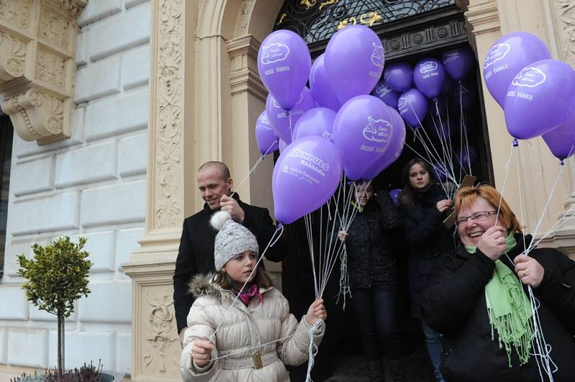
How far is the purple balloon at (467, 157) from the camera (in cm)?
503.5
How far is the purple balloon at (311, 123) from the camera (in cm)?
275.8
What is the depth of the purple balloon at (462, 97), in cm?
461.7
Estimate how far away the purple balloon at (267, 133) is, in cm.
372.7
